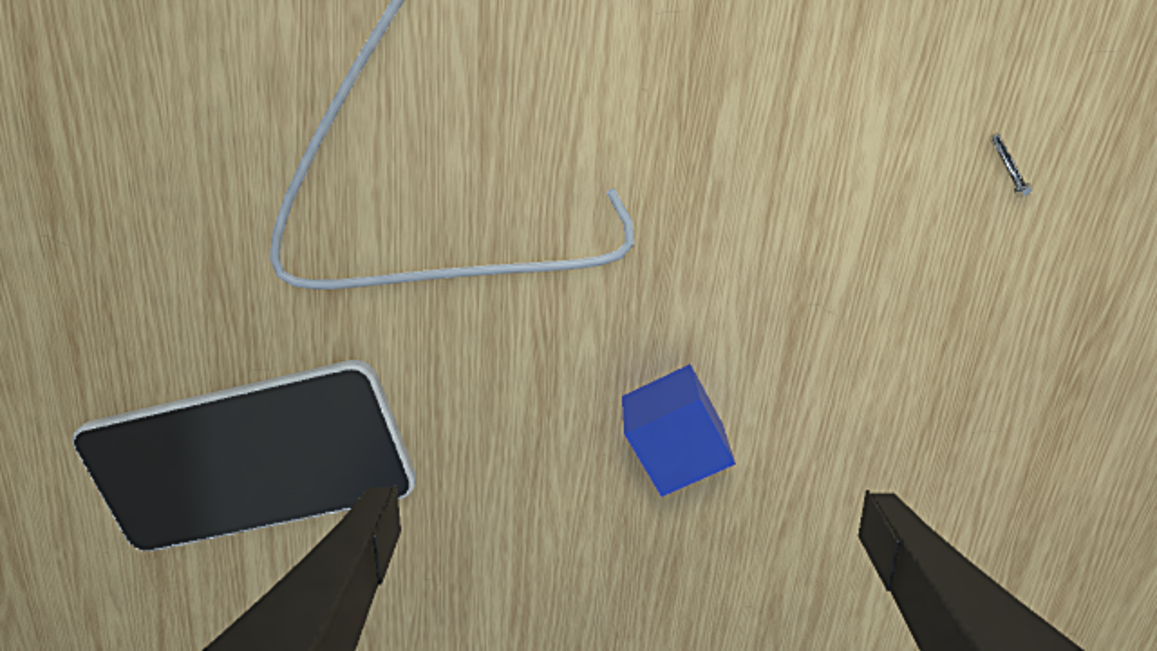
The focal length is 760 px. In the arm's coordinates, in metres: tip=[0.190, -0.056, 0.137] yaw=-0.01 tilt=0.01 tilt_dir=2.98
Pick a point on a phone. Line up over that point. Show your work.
Phone: pixel (246, 456)
Where the gripper would land: (612, 255)
Error right in the image ≈ -0.178 m
Error up in the image ≈ -0.103 m
Image right, in the arm's axes = (cos(yaw), sin(yaw)) = (cos(-0.01), sin(-0.01)) = (1.000, -0.010)
Image up, in the arm's axes = (-sin(yaw), cos(yaw)) = (0.010, 1.000)
Move = error right × image right + error up × image up = -0.178 × (1.000, -0.010) + (-0.103) × (0.010, 1.000) = (-0.179, -0.101) m
Goal = tip + move = (0.190, -0.056) + (-0.179, -0.101) = (0.011, -0.157) m
Length of the move = √((-0.179)² + (-0.101)²) = 0.206 m
Lined up before the move (within 0.02 m)? 0.206 ≥ 0.02, so no
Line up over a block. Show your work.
Block: pixel (675, 431)
Where the gripper would land: (612, 255)
Error right in the image ≈ 0.029 m
Error up in the image ≈ -0.070 m
Image right, in the arm's axes = (cos(yaw), sin(yaw)) = (cos(-0.01), sin(-0.01)) = (1.000, -0.010)
Image up, in the arm's axes = (-sin(yaw), cos(yaw)) = (0.010, 1.000)
Move = error right × image right + error up × image up = 0.029 × (1.000, -0.010) + (-0.070) × (0.010, 1.000) = (0.028, -0.070) m
Goal = tip + move = (0.190, -0.056) + (0.028, -0.070) = (0.218, -0.126) m
Length of the move = √(0.028² + (-0.070)²) = 0.075 m
Lined up before the move (within 0.02 m)? 0.075 ≥ 0.02, so no
